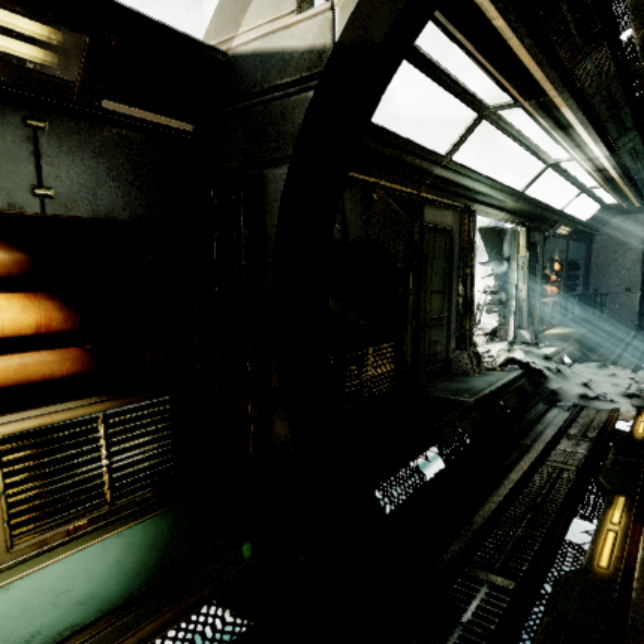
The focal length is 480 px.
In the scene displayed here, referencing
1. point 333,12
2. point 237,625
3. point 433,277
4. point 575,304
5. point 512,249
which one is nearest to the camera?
point 237,625

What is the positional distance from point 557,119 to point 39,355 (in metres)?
6.52

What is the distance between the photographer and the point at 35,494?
2.93m

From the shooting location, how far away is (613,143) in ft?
25.9

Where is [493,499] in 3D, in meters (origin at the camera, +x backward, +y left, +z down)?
(-4.51, -1.64, 1.72)

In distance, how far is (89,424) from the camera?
307 centimetres

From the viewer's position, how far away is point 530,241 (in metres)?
11.7

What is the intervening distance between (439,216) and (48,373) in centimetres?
593

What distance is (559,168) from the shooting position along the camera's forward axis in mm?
9445

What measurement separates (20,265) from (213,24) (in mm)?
2056

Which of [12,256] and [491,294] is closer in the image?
[12,256]

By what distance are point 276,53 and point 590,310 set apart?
17.1 meters

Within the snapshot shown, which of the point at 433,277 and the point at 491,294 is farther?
the point at 491,294

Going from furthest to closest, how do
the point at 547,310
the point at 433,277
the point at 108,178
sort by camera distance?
the point at 547,310, the point at 433,277, the point at 108,178

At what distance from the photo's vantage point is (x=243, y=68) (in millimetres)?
3267

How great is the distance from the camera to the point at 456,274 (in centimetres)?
804

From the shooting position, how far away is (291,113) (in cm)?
307

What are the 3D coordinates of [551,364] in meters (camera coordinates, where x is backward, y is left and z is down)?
(-8.90, -4.23, 0.83)

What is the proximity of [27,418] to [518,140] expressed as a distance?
7220mm

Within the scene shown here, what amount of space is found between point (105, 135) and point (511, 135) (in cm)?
579

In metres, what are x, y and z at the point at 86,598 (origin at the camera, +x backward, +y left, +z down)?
(-2.43, 1.27, 1.49)

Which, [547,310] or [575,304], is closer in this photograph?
[547,310]

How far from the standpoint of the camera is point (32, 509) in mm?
2914
